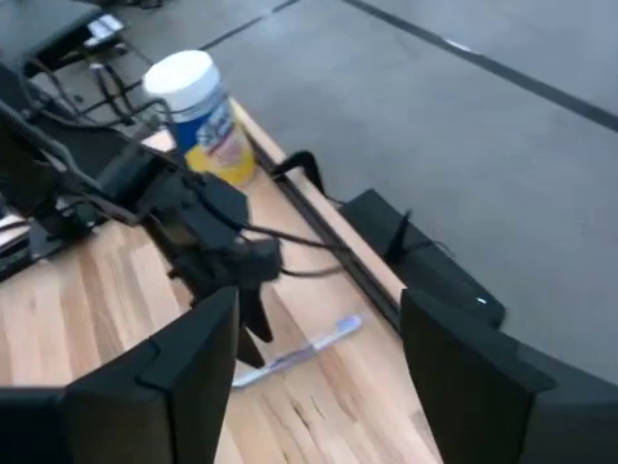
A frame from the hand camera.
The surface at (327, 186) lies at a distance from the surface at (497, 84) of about 97 cm.
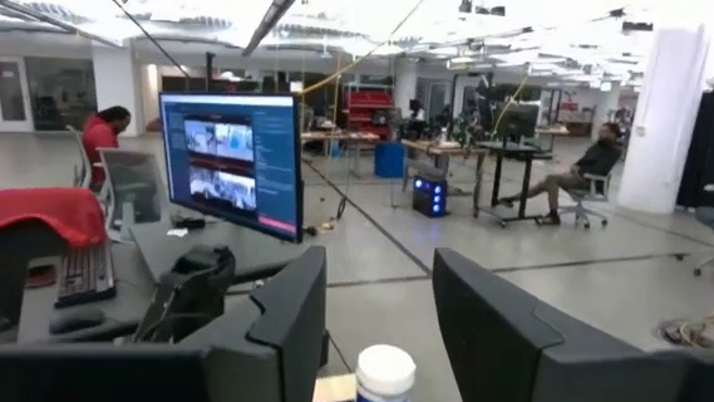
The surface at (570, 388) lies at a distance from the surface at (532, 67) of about 650 cm.
